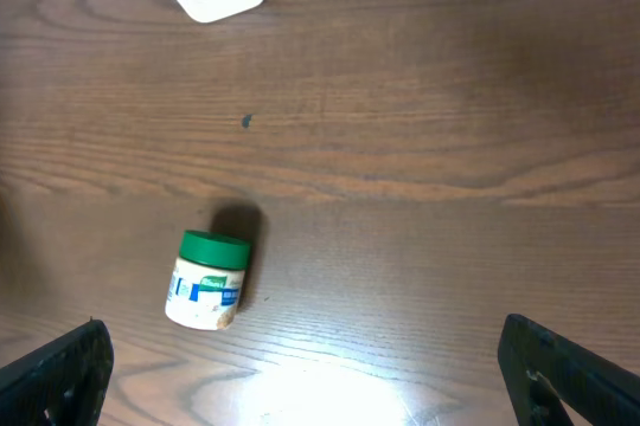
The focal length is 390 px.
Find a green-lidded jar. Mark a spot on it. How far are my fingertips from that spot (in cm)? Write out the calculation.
Where the fingertips would meet: pixel (297, 352), depth: about 9.5 cm
Green-lidded jar: pixel (213, 255), depth: about 35.0 cm
Forward = object depth - fingertip depth = 35.0 - 9.5 = 25.5 cm
Right of the fingertips: about -7.7 cm
Down from the fingertips: about 0.5 cm
Straight-line distance = sqrt(forward^2 + right^2 + down^2) = sqrt(25.5^2 + (-7.7)^2 + 0.5^2) = 26.6 cm
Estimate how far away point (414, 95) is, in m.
0.37
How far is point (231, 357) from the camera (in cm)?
40.4
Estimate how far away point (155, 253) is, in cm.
43.8
